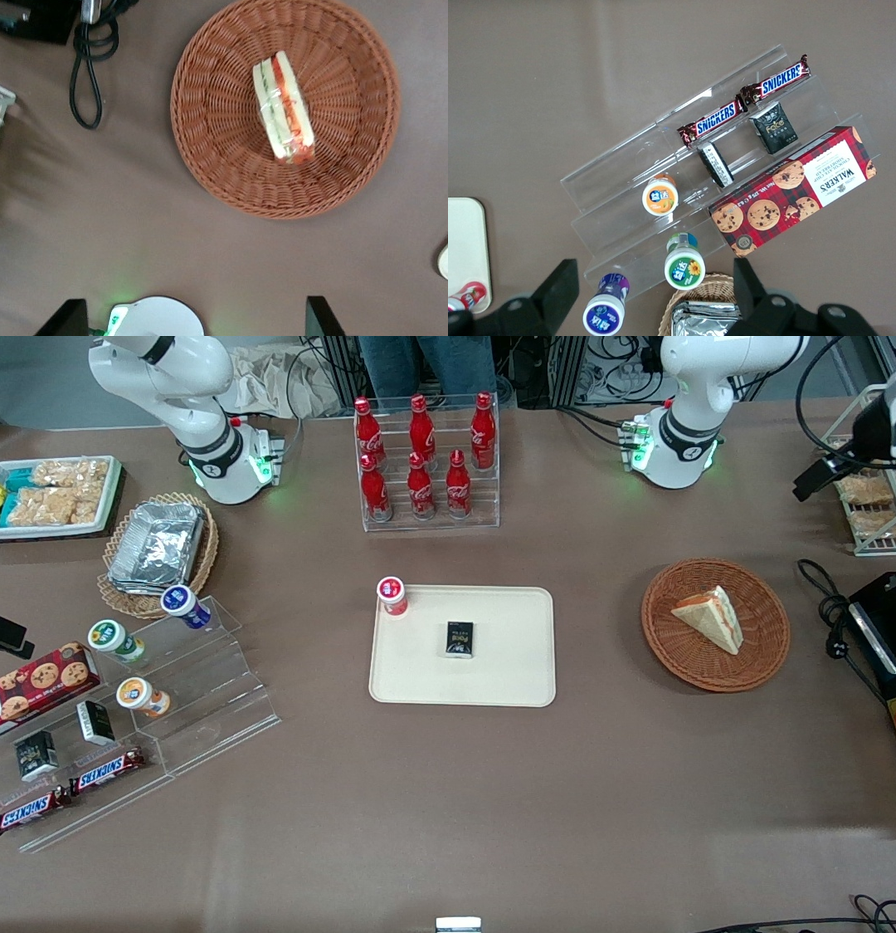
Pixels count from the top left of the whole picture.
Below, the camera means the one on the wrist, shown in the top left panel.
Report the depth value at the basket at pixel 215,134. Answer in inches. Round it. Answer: 21 in
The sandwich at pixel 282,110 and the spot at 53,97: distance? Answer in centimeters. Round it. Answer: 35 cm
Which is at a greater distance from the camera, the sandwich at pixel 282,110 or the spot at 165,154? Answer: the spot at 165,154
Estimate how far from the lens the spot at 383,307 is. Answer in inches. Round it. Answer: 23 in
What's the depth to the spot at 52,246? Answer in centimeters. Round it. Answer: 64 cm
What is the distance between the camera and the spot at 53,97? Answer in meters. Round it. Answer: 0.58 m
